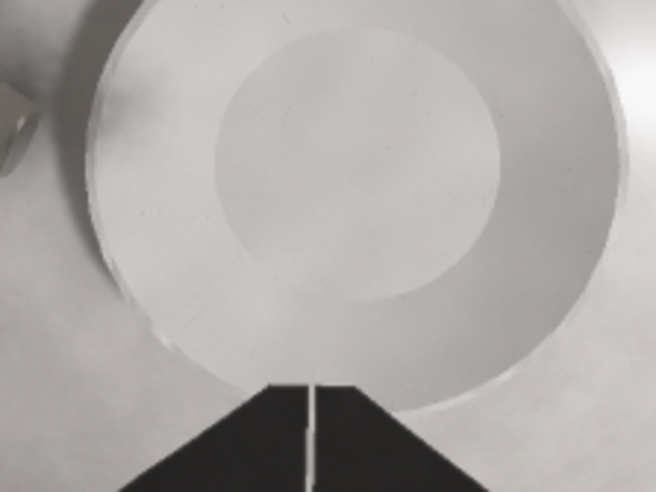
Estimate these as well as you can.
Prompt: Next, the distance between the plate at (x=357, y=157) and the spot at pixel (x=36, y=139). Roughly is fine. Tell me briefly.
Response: roughly 4 in

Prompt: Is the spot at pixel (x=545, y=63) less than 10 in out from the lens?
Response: Yes.

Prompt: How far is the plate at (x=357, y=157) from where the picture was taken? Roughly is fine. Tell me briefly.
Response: 8 in.

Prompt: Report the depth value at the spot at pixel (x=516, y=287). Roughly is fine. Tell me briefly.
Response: Somewhere near 8 in.

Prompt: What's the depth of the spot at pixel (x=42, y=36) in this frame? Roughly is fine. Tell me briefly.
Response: Estimated at 8 in.

